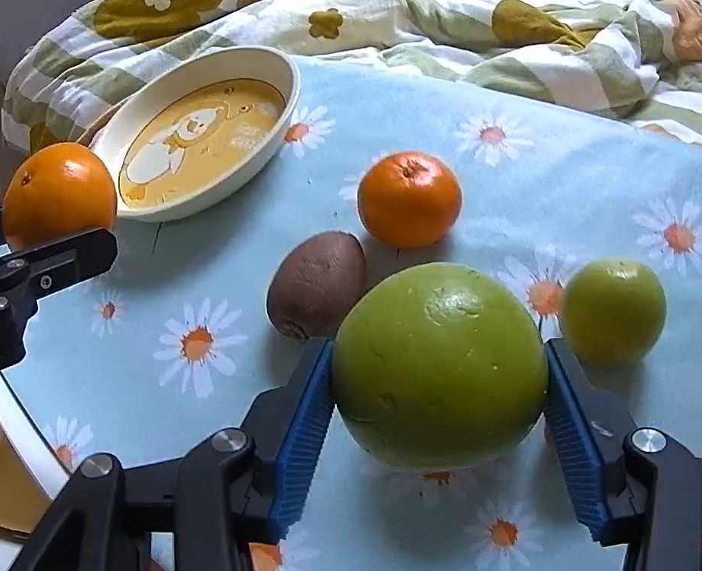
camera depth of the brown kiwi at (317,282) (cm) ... 23.7
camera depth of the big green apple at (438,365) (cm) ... 9.1
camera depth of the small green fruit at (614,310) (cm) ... 18.0
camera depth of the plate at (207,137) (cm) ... 36.9
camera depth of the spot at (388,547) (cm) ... 19.5
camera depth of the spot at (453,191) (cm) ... 24.7
